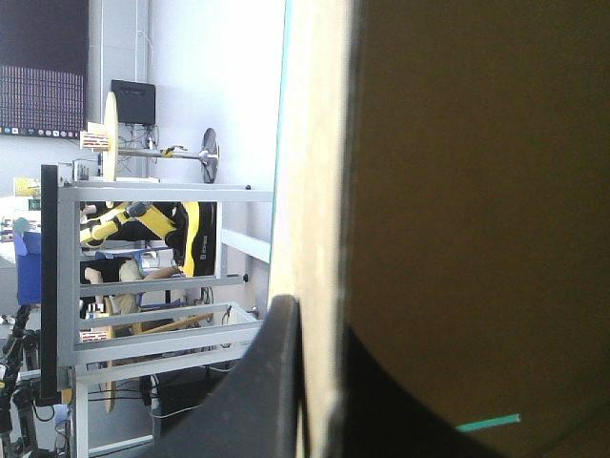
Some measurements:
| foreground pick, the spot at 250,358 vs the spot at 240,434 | spot at 240,434 |
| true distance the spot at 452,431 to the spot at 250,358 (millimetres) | 38 |
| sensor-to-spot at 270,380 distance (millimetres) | 79 |
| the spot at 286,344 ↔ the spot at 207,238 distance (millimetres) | 1861 |
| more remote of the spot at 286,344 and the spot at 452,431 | spot at 286,344 |
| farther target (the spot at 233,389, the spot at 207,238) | spot at 207,238 |
